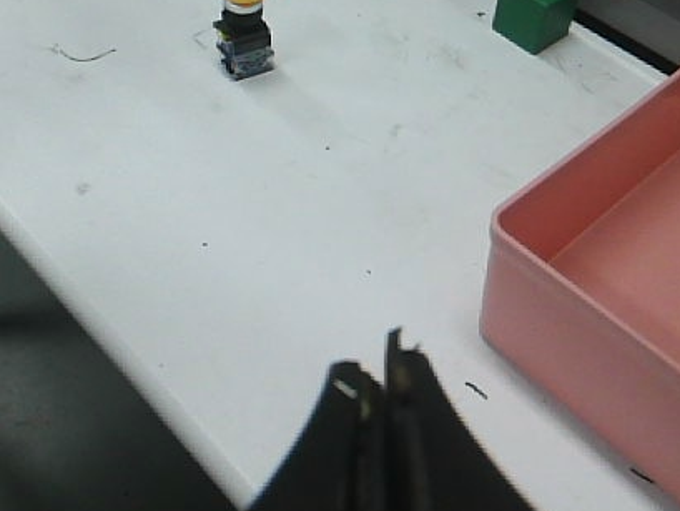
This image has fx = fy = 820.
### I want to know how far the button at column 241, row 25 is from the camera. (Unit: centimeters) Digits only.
59.4

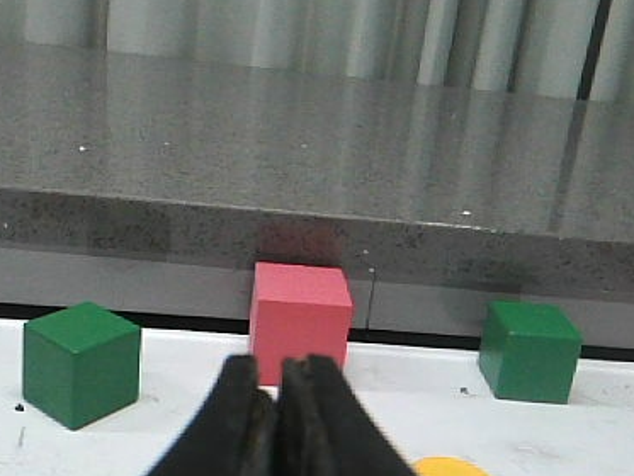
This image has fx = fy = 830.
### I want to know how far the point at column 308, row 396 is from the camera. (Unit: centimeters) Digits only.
11.0

